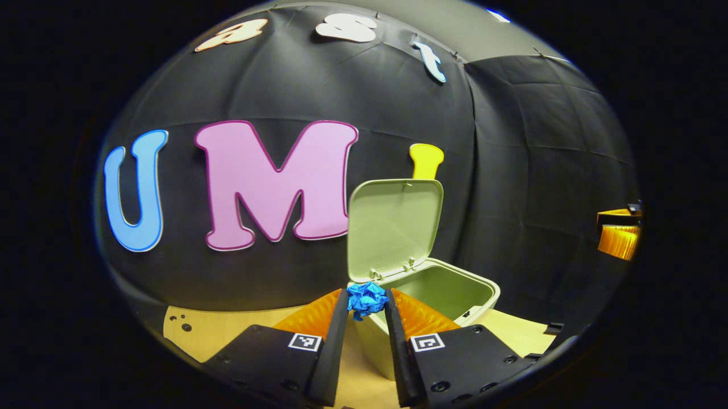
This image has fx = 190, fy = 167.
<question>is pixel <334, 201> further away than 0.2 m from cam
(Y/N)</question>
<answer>Y</answer>
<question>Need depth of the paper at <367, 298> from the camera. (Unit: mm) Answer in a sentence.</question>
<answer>The estimated depth of the paper at <367, 298> from the camera is 126 mm.</answer>
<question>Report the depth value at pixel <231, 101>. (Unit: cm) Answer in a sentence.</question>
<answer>Seen from the camera, pixel <231, 101> lies at a depth of 23.6 cm.</answer>
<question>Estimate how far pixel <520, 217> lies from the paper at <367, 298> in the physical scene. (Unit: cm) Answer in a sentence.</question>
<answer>Pixel <520, 217> lies at a distance from the paper at <367, 298> of about 77.1 cm.</answer>
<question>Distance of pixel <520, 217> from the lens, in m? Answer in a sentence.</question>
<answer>Seen from the camera, pixel <520, 217> lies at a depth of 0.550 m.</answer>
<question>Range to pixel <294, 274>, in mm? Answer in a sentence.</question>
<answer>Measured from the camera, pixel <294, 274> is 439 mm away.</answer>
